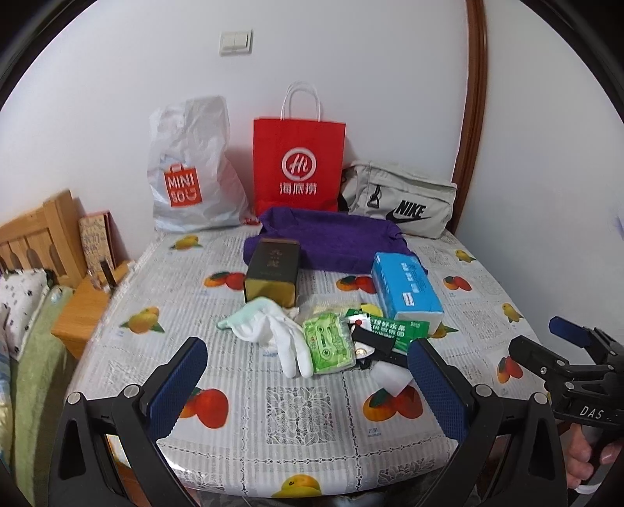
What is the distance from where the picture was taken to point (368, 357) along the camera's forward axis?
288 millimetres

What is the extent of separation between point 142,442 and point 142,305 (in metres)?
0.399

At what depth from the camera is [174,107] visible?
13.67 inches

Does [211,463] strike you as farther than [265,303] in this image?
No

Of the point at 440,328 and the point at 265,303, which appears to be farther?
the point at 440,328

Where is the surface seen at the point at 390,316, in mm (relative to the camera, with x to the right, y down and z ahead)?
(126, 69, 349)

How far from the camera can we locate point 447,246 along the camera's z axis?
631mm

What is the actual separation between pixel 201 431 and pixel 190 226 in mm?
479

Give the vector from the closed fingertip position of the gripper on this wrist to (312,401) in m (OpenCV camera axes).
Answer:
(0.005, 0.124, 0.132)

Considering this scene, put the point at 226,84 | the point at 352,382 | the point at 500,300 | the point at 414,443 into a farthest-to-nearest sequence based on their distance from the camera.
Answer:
the point at 226,84 > the point at 500,300 > the point at 352,382 > the point at 414,443

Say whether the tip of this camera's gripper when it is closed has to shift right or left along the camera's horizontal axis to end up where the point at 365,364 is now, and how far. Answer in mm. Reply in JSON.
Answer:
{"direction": "right", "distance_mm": 75}

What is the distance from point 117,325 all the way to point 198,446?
0.248 meters

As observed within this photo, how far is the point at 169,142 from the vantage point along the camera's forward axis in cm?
39.2

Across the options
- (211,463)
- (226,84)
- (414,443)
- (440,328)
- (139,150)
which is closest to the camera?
(211,463)

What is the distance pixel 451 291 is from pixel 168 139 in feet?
2.271

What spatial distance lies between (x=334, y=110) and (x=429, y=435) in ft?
2.531

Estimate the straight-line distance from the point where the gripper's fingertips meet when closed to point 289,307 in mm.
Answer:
251

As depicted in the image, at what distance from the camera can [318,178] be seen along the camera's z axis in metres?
0.590

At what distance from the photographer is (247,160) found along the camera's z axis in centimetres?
63.9

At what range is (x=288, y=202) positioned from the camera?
62.0 cm

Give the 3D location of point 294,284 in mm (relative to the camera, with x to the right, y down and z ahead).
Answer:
(-21, 20, 350)

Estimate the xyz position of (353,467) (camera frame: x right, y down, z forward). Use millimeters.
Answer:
(50, 215, 194)

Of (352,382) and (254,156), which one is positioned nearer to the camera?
(352,382)

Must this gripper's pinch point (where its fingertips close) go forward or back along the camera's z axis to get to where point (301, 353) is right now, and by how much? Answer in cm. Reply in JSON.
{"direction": "forward", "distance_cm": 14.8}

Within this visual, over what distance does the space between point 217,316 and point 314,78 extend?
2.169 feet

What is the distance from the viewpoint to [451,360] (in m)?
0.314

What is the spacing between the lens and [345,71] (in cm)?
51.2
